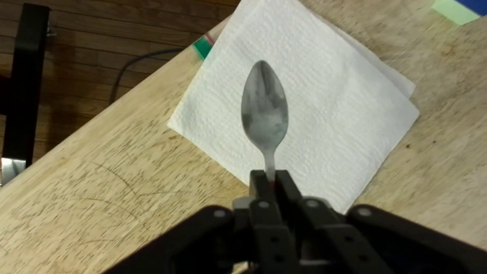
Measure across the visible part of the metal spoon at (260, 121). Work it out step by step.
True size ≈ 2.5 cm
Endpoints: (242, 121), (288, 121)
Size in pixels = 288 - 242 = 46 px
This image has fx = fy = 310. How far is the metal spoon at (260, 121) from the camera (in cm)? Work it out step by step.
Depth = focal length * true size / size in pixels = 310 * 2.5 / 46 = 16.8 cm
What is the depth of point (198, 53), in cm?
25.7
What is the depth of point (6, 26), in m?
1.02
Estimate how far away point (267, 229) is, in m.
0.10
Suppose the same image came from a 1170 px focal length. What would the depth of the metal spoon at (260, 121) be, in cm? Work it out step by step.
Depth = focal length * true size / size in pixels = 1170 * 2.5 / 46 = 63.6 cm
